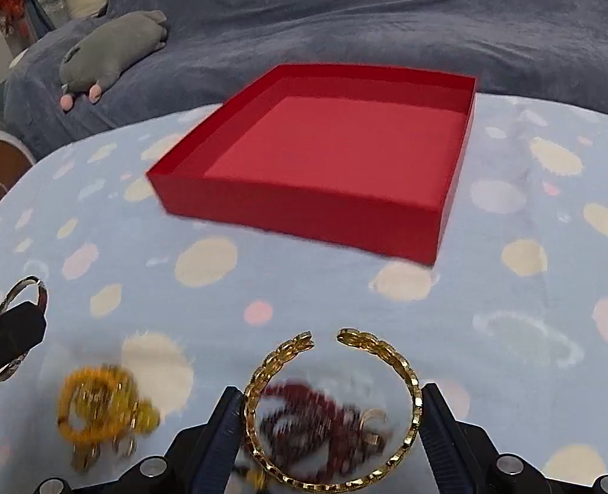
Q: distance between the spot at (397, 272) and the spot at (17, 307)?
[1] 16.4 inches [2] 31.6 inches [3] 8.5 inches [4] 61.0 inches
3
Pick the farther one: the spot at (537, 424) or the spot at (472, 299).
[1] the spot at (472, 299) [2] the spot at (537, 424)
1
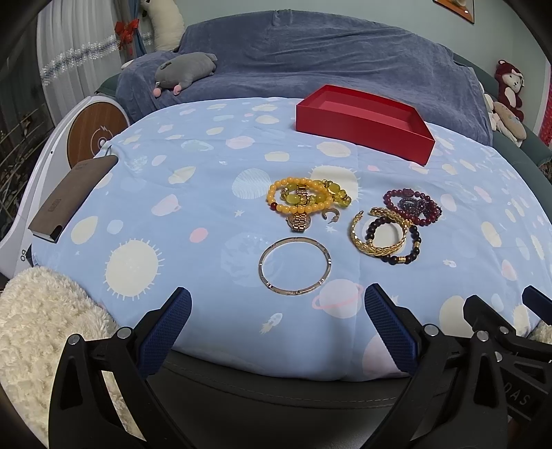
Q: distance between the spot at (230, 86) and the spot at (430, 185)?
[1] 115.9 inches [2] 38.5 inches [3] 66.8 inches [4] 22.2 inches
2
Pick the farther one: the spot at (213, 72) or the spot at (430, 185).
[1] the spot at (430, 185) [2] the spot at (213, 72)
2
